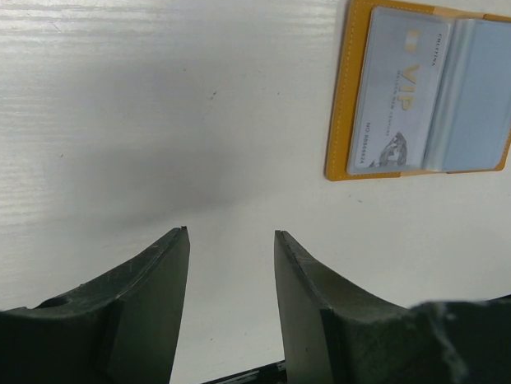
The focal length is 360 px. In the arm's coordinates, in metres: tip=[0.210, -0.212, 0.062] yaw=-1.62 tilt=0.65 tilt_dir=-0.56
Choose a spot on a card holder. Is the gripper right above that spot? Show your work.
Card holder: pixel (434, 99)
Going straight down, the gripper lands at: (201, 195)
Gap right in the picture ≈ 0.150 m
Gap up in the picture ≈ 0.049 m
Picture right, in the arm's axes = (cos(yaw), sin(yaw)) = (cos(-1.62), sin(-1.62)) = (-0.049, -0.999)
Picture up, in the arm's axes = (-sin(yaw), cos(yaw)) = (0.999, -0.049)
Move = gap right * picture right + gap up * picture up = 0.150 * (-0.049, -0.999) + 0.049 * (0.999, -0.049) = (0.042, -0.152) m
Target = tip + move = (0.210, -0.212) + (0.042, -0.152) = (0.252, -0.364) m
Distance to move = sqrt(0.042^2 + (-0.152)^2) = 0.158 m
Lined up (within 0.02 m)? 0.158 >= 0.02, so no
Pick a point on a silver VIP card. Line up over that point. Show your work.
Silver VIP card: pixel (409, 35)
Going straight down, the gripper lands at: (201, 195)
Gap right in the picture ≈ 0.123 m
Gap up in the picture ≈ 0.085 m
Picture right, in the arm's axes = (cos(yaw), sin(yaw)) = (cos(-1.62), sin(-1.62)) = (-0.049, -0.999)
Picture up, in the arm's axes = (-sin(yaw), cos(yaw)) = (0.999, -0.049)
Move = gap right * picture right + gap up * picture up = 0.123 * (-0.049, -0.999) + 0.085 * (0.999, -0.049) = (0.079, -0.127) m
Target = tip + move = (0.210, -0.212) + (0.079, -0.127) = (0.289, -0.339) m
Distance to move = sqrt(0.079^2 + (-0.127)^2) = 0.150 m
Lined up before moving (within 0.02 m)? 0.150 >= 0.02, so no
